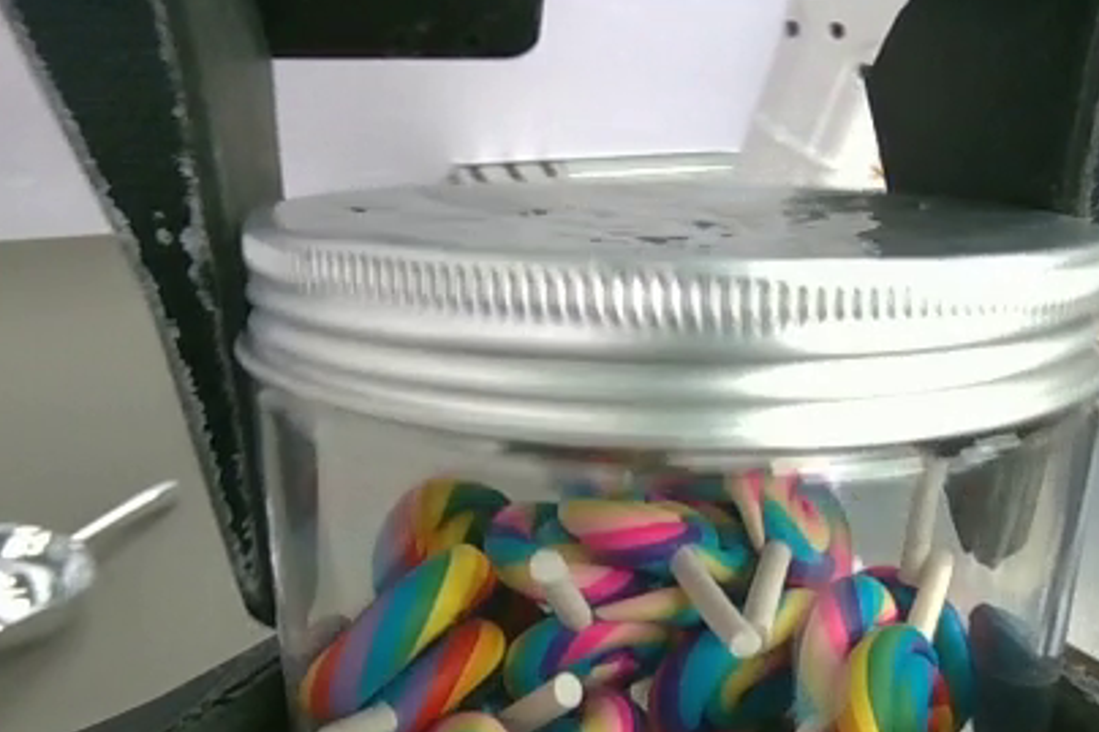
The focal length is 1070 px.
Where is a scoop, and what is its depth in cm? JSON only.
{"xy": [1, 583], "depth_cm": 46.9}
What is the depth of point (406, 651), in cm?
9.2
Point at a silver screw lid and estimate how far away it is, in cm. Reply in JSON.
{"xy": [684, 317], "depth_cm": 7.6}
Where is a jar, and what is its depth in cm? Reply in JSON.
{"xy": [678, 488], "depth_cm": 8.2}
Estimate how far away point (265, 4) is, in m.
0.132
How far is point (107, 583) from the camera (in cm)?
51.7
